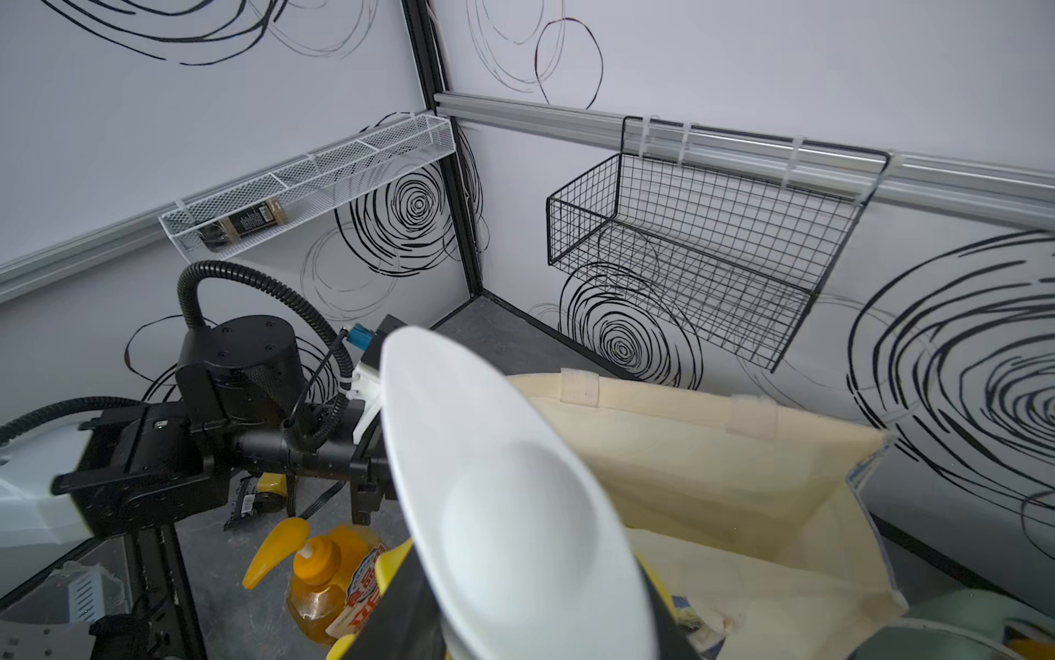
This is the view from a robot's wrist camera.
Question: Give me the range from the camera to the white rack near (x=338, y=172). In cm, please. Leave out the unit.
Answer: 60.5

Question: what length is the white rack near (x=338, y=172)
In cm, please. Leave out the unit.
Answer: 44.3

